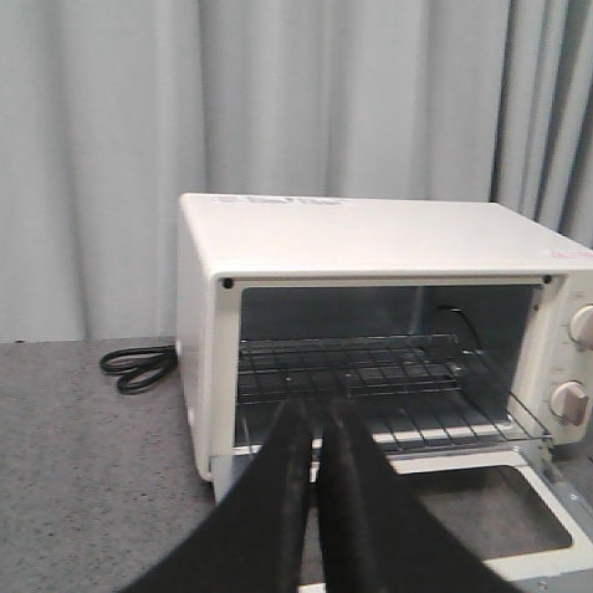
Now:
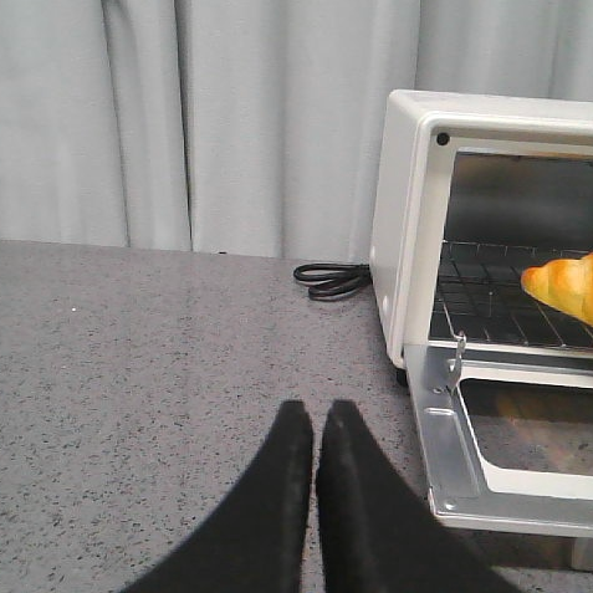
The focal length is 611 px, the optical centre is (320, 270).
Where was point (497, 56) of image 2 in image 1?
[280, 141]
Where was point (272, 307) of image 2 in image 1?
[80, 409]
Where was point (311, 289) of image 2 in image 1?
[119, 380]
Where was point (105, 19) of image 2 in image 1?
out of view
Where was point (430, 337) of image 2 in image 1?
[235, 444]
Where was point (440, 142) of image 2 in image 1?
[226, 286]
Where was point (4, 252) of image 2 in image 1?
out of view
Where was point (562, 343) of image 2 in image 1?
hidden
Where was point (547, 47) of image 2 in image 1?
[323, 130]
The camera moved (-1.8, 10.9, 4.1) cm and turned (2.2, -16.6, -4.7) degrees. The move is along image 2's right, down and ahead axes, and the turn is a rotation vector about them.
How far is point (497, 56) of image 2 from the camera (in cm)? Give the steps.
Same point in image 1: (280, 141)
Lens distortion: small
With the camera's turn undone = (280, 141) rotated by (-2.2, 16.6, 4.7) degrees = (469, 167)
Shift in y = 167 − 56 = 111 px
Pixels from centre = 167 − 270 = -103 px
Depth = (focal length × move down − pixels from centre × move ahead) / shift = (611 × 10.9 − (-103) × 4.1) / 111 = (6659.9 − (-422.3)) / 111 = 7082.2 / 111 = 63.8 cm
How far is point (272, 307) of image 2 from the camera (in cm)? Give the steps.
Same point in image 1: (80, 409)
Lens distortion: small
With the camera's turn undone = (80, 409) rotated by (-2.2, 16.6, 4.7) degrees = (256, 412)
Shift in y = 412 − 307 = 105 px
Pixels from centre = 412 − 270 = 142 px
Depth = (focal length × move down − pixels from centre × move ahead) / shift = (611 × 10.9 − 142 × 4.1) / 105 = (6659.9 − 582.2) / 105 = 6077.7 / 105 = 57.9 cm
